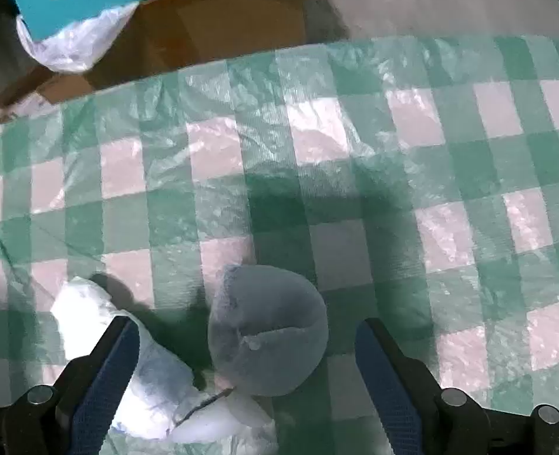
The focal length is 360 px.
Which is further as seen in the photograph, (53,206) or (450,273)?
(53,206)

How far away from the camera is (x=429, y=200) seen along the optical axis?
18.9cm

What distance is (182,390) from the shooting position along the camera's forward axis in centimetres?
15.2

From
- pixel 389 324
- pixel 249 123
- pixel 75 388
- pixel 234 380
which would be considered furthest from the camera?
pixel 249 123

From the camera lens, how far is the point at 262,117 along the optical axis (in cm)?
20.0

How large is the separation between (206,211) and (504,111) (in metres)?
0.20

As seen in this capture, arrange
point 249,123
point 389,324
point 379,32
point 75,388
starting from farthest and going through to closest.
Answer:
point 379,32 → point 249,123 → point 389,324 → point 75,388

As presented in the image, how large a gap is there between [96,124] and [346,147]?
15.6 cm

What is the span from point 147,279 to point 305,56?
0.16 m

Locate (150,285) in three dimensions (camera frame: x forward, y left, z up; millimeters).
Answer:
(193, 72, -33)

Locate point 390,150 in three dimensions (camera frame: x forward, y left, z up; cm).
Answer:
(19.4, -6.3, 4.3)

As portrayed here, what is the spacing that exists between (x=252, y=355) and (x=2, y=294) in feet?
0.60

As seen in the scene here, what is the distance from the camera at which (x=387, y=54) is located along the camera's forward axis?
0.638ft

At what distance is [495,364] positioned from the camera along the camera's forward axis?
16.5 centimetres

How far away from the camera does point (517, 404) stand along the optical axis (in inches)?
6.14

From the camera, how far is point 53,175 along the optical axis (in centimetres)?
20.7

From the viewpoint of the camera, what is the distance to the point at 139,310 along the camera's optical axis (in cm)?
19.0

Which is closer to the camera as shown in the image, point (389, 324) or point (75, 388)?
point (75, 388)

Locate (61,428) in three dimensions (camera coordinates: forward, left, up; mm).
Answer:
(60, 47, -45)

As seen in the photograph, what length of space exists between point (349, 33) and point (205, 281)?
67.3 cm

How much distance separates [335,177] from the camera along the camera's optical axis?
0.20 meters

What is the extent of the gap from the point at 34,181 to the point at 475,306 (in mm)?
288

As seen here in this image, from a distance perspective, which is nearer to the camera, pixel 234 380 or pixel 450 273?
pixel 234 380
